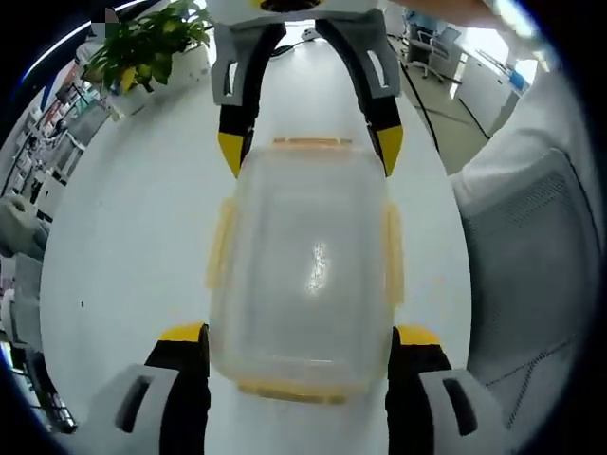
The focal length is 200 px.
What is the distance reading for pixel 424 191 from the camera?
0.665 feet

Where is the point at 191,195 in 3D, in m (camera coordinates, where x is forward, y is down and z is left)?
(0.228, -0.049, 0.141)

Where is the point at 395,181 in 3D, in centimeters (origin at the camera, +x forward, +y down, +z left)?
(21.0, -6.1, -11.1)

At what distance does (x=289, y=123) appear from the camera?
26.1 centimetres

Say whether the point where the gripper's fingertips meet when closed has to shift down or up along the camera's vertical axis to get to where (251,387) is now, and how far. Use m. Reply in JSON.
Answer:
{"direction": "down", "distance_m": 0.093}

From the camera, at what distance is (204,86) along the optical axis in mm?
367

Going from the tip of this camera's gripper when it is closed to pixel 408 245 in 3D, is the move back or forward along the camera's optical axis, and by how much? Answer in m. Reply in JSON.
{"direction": "forward", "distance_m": 0.057}

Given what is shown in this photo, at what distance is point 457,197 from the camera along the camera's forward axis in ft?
0.65

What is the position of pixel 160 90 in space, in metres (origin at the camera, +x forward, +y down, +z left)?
(0.352, -0.411, 0.399)

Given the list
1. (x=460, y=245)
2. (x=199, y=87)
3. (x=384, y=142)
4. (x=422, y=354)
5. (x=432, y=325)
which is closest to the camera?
(x=422, y=354)

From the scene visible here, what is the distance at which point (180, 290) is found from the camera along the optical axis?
18.3 cm

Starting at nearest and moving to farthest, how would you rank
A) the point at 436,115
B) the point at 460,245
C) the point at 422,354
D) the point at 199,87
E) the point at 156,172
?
the point at 422,354
the point at 460,245
the point at 156,172
the point at 199,87
the point at 436,115

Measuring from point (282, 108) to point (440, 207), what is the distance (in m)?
0.27

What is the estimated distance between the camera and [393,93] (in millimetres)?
97

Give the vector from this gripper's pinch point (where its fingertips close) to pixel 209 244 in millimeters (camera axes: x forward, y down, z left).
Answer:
(76, -40, 96)

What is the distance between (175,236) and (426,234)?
284 millimetres

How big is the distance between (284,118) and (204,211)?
0.594 ft

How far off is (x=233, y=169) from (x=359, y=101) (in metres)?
0.11

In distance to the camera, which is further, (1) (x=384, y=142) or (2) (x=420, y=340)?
(1) (x=384, y=142)

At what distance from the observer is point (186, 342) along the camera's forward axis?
2.93 inches

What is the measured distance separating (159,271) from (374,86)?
0.27m

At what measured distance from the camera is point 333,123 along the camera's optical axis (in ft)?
0.83

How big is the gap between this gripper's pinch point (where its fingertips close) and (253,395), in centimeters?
11.1

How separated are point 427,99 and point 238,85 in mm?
2372

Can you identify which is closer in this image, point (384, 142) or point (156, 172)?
point (384, 142)

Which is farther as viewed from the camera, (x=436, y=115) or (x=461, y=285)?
(x=436, y=115)

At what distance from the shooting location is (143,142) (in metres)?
0.31
